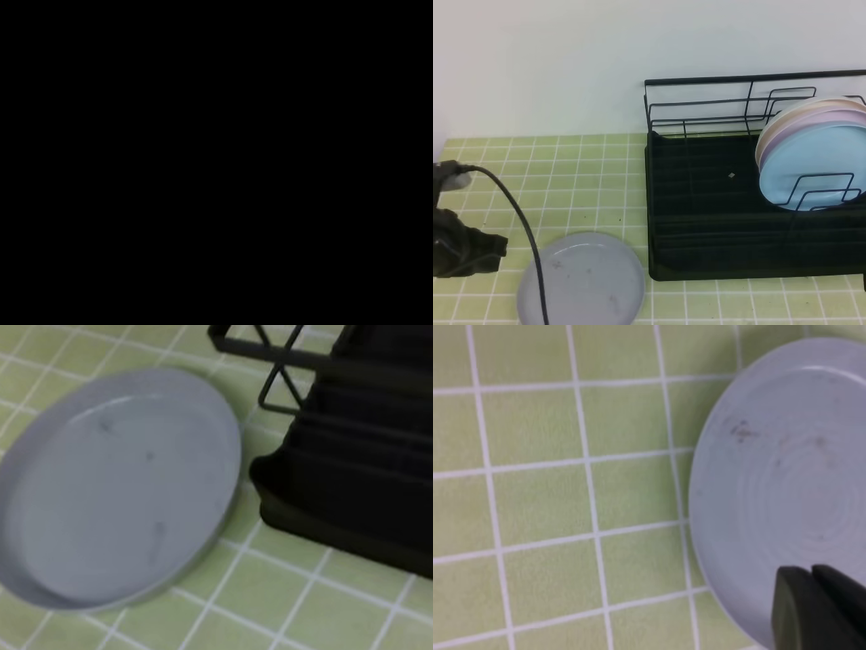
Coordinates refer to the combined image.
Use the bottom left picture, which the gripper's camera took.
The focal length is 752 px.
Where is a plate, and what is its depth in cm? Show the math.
Position in the image: (117, 487)
Edge pixels: (12, 593), (215, 390)
Apparent size = sqrt((215 - 12)^2 + (593 - 390)^2) = 287 px
Actual size: about 18.6 cm
Depth = focal length * actual size / apparent size = 752 * 18.6 / 287 = 48.7 cm
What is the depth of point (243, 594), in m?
0.422
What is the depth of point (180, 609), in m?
0.434
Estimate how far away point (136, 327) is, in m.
0.560
